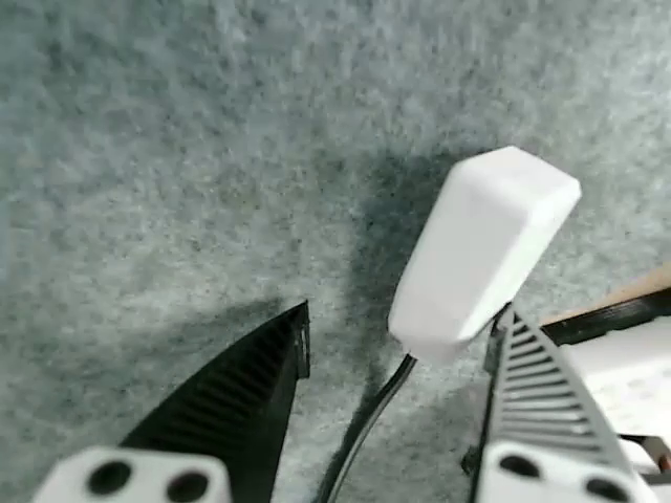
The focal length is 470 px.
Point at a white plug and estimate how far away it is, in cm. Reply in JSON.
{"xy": [504, 201], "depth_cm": 8.6}
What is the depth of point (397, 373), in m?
0.144
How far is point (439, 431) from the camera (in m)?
0.165
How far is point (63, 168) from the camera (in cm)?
10.4
